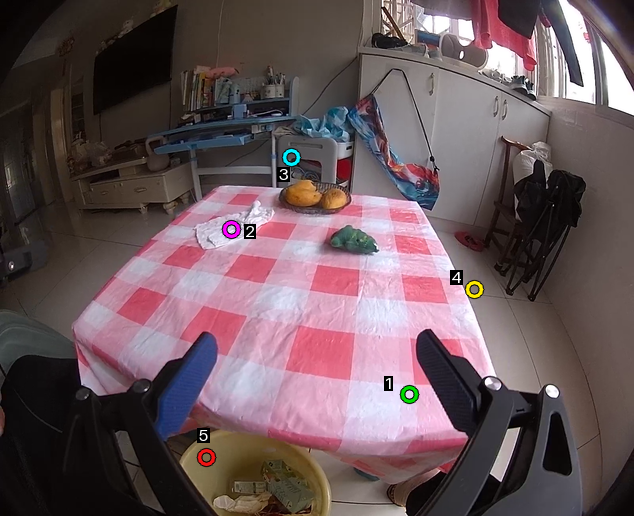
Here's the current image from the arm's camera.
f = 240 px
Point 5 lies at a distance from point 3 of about 51.4 inches.
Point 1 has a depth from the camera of 6.8 inches.
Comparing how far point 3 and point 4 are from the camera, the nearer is point 4.
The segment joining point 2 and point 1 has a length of 14.0 inches.
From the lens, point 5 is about 10.4 inches away.
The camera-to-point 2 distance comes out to 15.5 inches.
